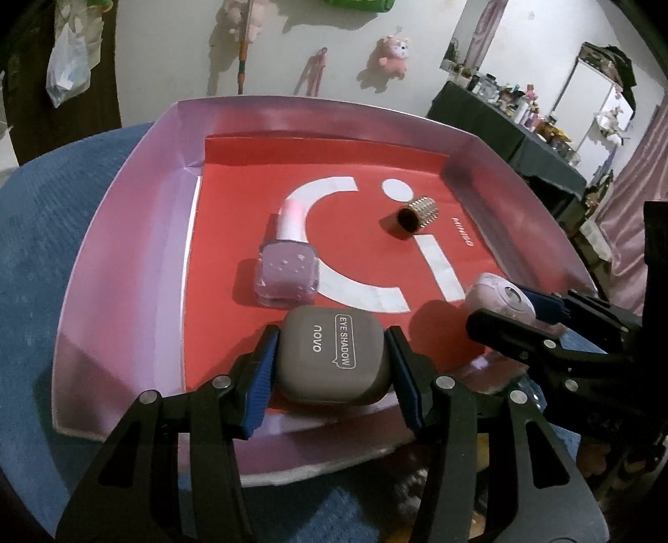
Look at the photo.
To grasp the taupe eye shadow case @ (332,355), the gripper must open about 5 centimetres.
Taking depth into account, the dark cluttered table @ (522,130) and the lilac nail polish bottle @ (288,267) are 139 centimetres apart.
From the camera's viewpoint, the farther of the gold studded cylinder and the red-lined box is the gold studded cylinder.
